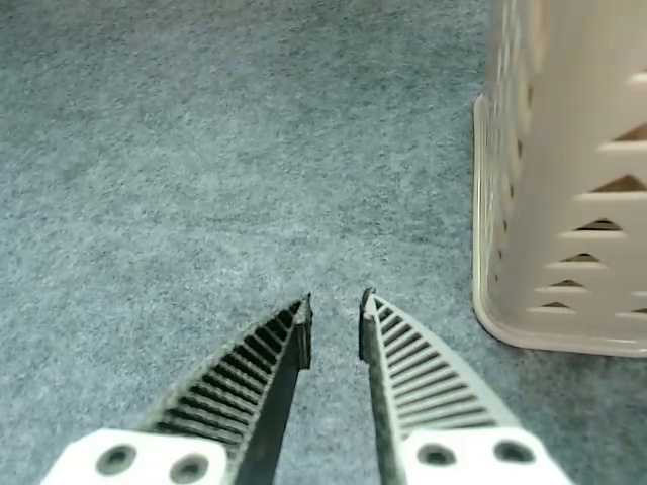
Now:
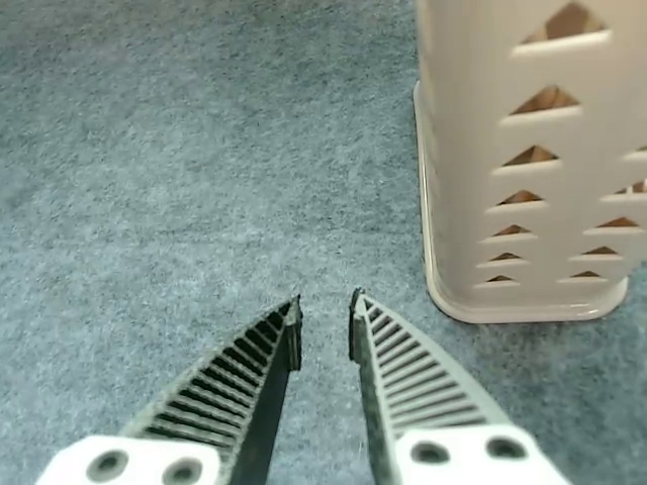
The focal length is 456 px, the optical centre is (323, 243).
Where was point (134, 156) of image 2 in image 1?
[188, 141]
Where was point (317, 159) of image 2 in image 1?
[370, 163]
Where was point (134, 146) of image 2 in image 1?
[189, 131]
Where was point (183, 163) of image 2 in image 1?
[235, 153]
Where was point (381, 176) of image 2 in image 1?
[434, 187]
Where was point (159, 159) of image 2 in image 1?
[212, 147]
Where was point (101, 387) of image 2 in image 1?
[138, 364]
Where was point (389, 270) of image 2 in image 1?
[435, 282]
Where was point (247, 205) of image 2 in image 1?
[295, 202]
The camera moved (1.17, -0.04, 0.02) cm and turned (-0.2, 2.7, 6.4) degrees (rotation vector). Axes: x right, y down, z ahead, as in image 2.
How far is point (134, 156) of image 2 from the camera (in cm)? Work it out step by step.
Match in image 1: (188, 141)
Lens distortion: small
With the camera's turn undone = (188, 141) rotated by (0.2, -2.7, -6.4) degrees = (153, 155)
Disparity in x = 153 - 134 = 19 px
Pixels from centre = 153 - 323 = -170 px
Depth = (focal length · move right - pixels from centre · move ahead) / disparity = (456 · 1.17 - (-170) · 0.02) / 19 = (533.52 - (-3.4)) / 19 = 536.92 / 19 = 28.3 cm
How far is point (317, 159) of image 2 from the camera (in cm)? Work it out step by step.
Match in image 1: (370, 163)
Lens distortion: small
With the camera's turn undone = (370, 163) rotated by (0.2, -2.7, -6.4) degrees = (339, 158)
Disparity in x = 339 - 317 = 22 px
Pixels from centre = 339 - 323 = 16 px
Depth = (focal length · move right - pixels from centre · move ahead) / disparity = (456 · 1.17 - 16 · 0.02) / 22 = (533.52 - 0.32) / 22 = 533.2 / 22 = 24.2 cm
